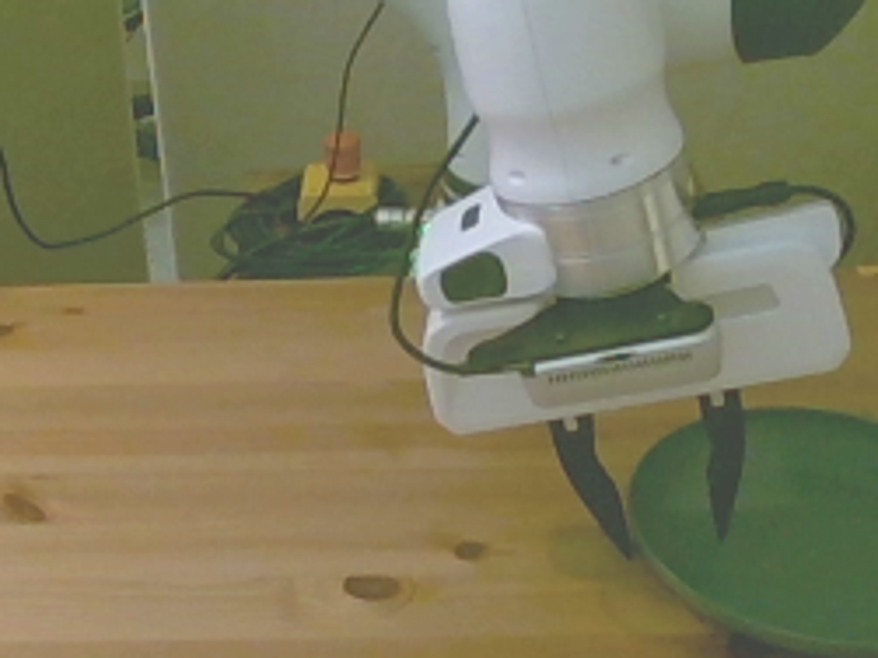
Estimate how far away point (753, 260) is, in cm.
60.7
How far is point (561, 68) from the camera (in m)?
0.548
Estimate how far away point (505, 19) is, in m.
0.544
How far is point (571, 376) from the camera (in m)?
0.656
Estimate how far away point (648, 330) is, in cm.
63.7
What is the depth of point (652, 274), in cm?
59.7
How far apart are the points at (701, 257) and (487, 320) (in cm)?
9.9
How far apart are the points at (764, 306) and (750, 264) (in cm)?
2.5
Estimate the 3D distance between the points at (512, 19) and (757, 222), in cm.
15.7
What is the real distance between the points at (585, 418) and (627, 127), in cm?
16.4
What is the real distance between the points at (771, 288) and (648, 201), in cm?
8.1
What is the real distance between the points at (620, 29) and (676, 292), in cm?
13.3
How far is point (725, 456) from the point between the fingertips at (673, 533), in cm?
6.3
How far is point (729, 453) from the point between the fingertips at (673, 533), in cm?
6.6
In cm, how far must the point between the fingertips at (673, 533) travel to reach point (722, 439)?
7.2
